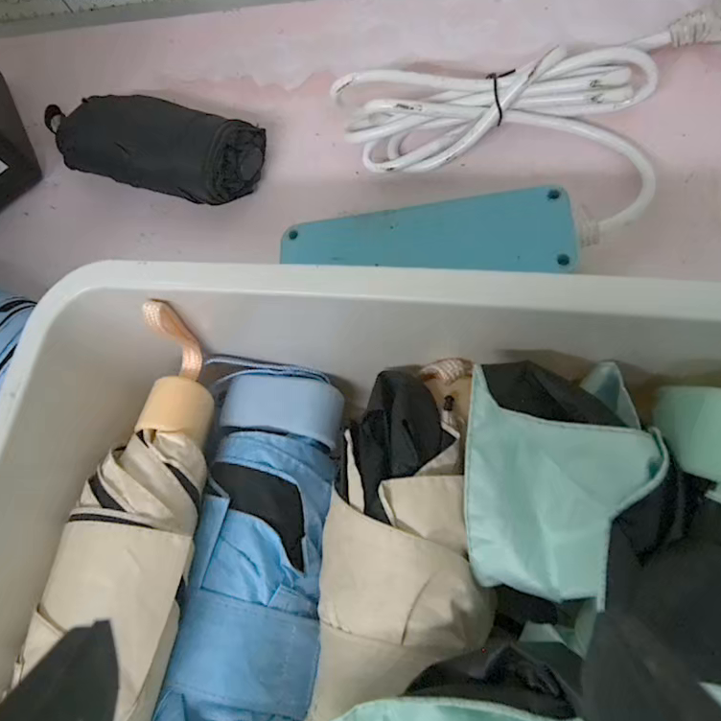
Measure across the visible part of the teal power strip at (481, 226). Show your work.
True size ≈ 14.3 cm
Opposite edges: (312, 221), (575, 230)
Apparent size = sqrt((575 - 312)^2 + (230 - 221)^2) = 263 px
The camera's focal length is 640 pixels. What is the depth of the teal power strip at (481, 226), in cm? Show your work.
Depth = focal length * true size / apparent size = 640 * 14.3 / 263 = 34.8 cm
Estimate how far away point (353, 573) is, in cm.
21.9
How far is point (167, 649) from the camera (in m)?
0.221
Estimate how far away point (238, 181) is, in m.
0.411
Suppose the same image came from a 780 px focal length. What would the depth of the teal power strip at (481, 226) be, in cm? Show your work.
Depth = focal length * true size / apparent size = 780 * 14.3 / 263 = 42.4 cm
